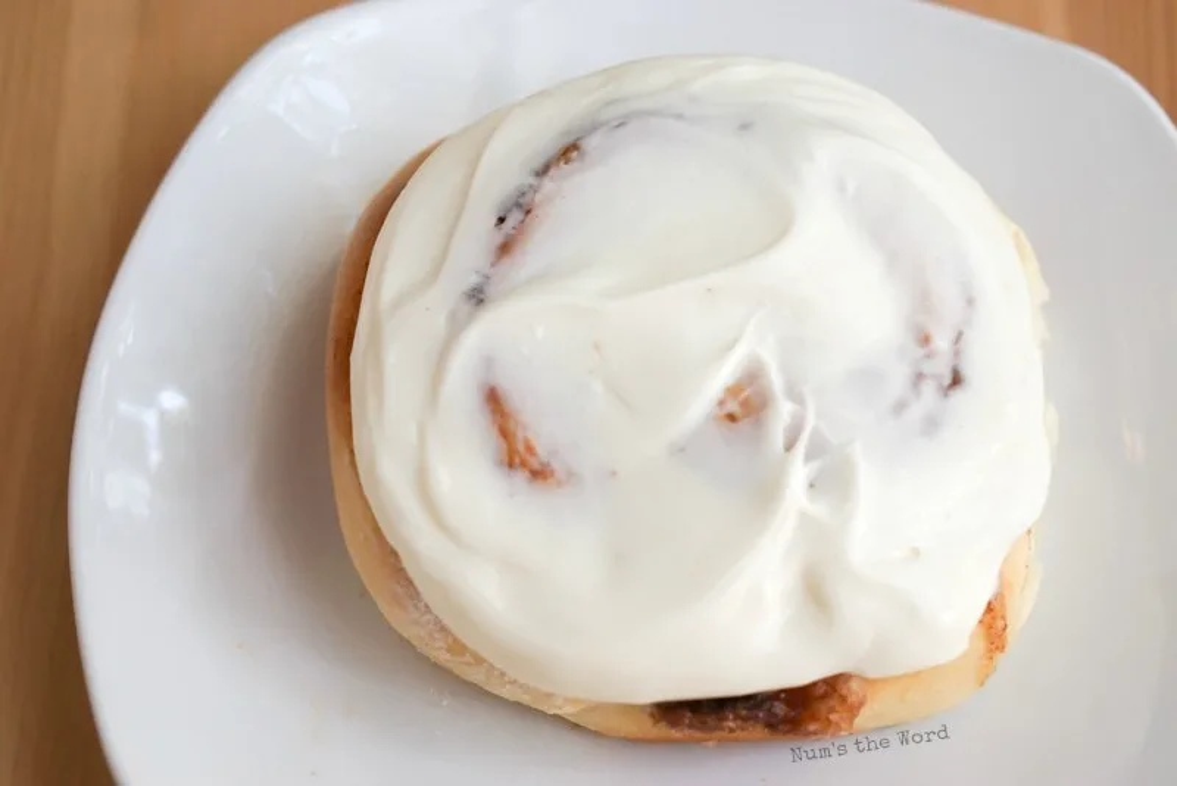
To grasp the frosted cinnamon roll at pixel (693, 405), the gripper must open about 10 cm.
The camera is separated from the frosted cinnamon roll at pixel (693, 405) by 24 cm.
